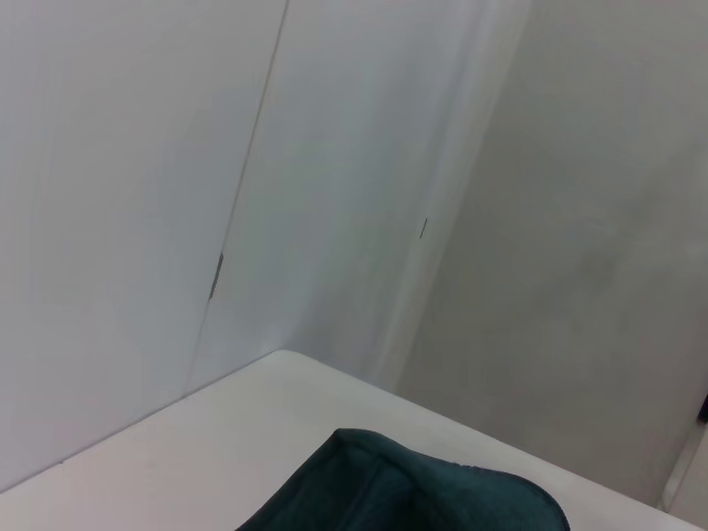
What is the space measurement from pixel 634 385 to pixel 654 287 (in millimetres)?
233

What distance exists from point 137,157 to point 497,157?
1.27 meters

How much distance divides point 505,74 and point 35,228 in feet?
4.38

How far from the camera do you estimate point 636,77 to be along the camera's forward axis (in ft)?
4.89

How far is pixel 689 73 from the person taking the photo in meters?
1.46

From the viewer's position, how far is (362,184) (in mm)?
867

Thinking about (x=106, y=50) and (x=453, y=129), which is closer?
(x=106, y=50)

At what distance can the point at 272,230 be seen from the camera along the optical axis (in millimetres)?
666

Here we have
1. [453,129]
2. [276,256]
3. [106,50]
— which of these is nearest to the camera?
[106,50]

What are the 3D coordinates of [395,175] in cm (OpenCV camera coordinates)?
(7.2, -13.8, 99.1)

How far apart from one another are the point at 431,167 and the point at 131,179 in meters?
0.81

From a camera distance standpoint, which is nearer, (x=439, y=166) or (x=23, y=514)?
(x=23, y=514)

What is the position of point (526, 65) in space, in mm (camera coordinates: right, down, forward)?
(410, -466, 1555)

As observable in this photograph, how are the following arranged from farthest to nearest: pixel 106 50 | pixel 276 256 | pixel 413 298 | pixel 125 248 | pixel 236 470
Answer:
pixel 413 298
pixel 276 256
pixel 236 470
pixel 125 248
pixel 106 50

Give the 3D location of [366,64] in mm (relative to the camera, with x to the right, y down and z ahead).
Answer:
(22, -221, 732)

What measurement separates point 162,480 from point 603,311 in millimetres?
1285

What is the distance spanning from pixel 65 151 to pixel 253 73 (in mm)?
193

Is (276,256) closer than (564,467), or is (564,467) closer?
(276,256)

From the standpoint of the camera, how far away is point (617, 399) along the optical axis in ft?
5.20

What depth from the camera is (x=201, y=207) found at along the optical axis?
530 mm

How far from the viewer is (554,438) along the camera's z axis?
1.64 metres

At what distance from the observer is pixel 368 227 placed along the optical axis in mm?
964

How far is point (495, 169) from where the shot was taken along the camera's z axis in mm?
1602
